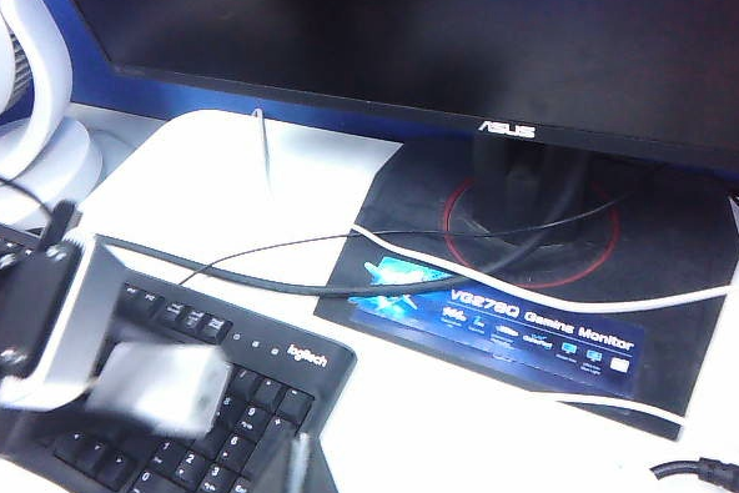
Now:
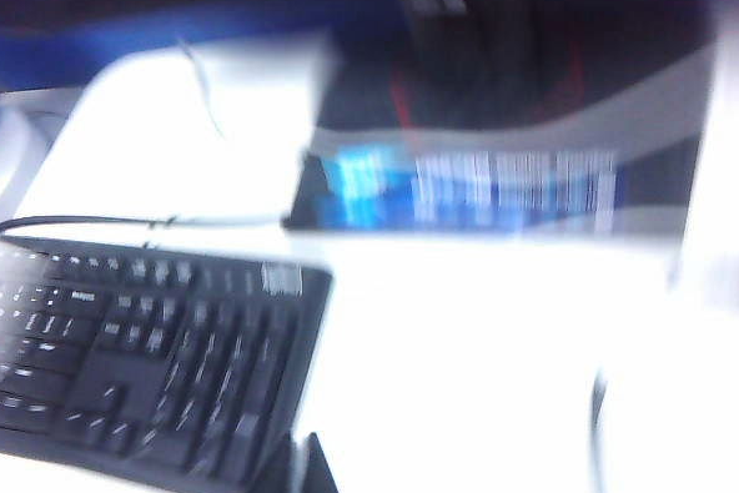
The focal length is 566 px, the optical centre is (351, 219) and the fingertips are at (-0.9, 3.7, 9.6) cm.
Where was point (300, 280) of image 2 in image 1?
[324, 352]
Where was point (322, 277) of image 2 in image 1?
[345, 354]
